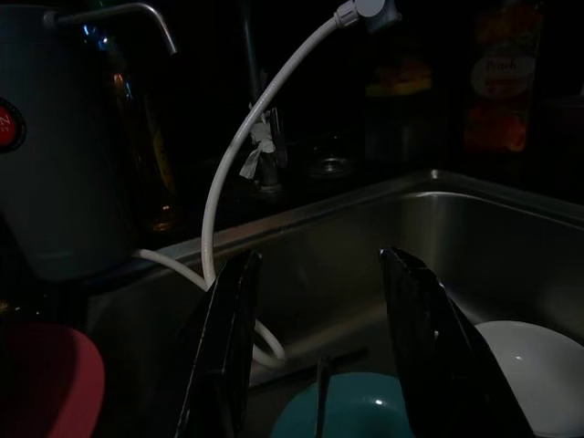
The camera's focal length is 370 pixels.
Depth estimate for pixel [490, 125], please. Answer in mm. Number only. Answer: 555
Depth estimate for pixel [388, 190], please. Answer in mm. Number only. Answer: 545
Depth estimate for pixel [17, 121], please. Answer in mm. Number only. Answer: 305
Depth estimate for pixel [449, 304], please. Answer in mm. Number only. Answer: 77
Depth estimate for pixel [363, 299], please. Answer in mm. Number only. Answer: 557
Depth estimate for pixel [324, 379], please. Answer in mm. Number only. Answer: 468
